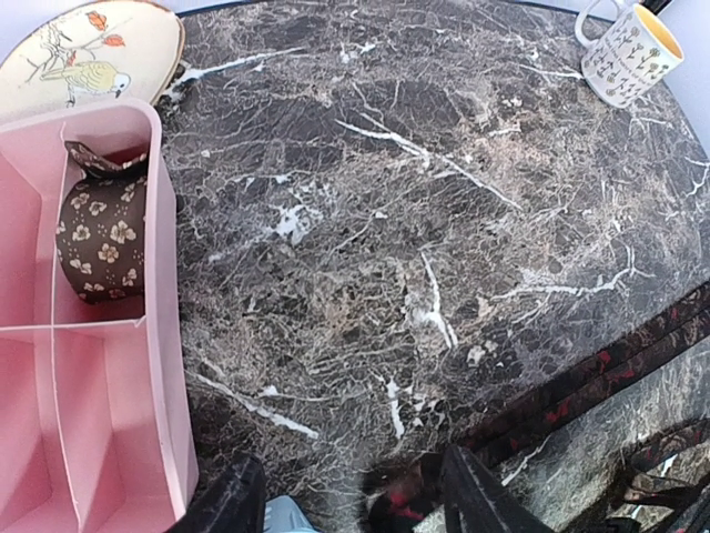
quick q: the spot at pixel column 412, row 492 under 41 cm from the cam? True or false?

true

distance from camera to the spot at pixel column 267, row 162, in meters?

roughly 0.266 m

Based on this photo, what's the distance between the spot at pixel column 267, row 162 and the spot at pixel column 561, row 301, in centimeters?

roughly 26.0 cm

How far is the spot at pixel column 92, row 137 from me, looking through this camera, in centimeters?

roughly 17.9 cm

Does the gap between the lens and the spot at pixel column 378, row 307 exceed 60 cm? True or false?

false

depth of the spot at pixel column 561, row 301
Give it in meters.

roughly 0.284 m

